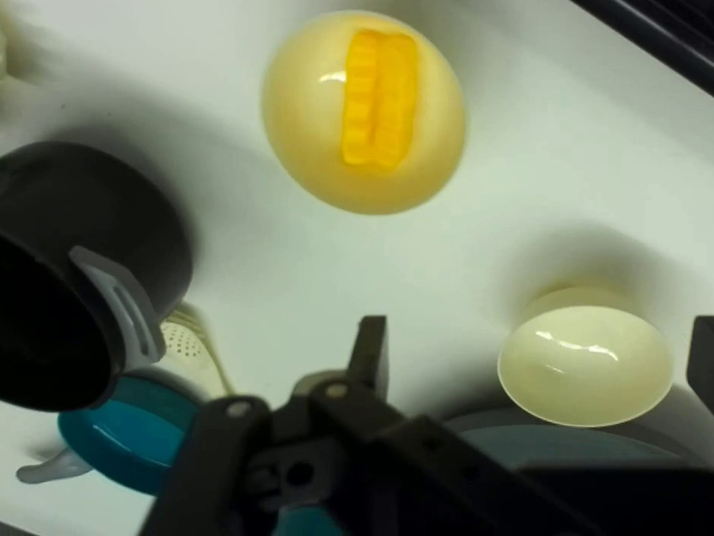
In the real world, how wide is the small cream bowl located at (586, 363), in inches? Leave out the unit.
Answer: 3.1
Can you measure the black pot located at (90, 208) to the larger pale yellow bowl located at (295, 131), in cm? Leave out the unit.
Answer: 10.1
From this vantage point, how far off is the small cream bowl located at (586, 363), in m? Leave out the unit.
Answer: 0.302
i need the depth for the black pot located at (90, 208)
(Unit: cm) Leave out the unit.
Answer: 24.9
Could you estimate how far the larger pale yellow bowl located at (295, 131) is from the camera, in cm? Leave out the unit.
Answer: 23.5
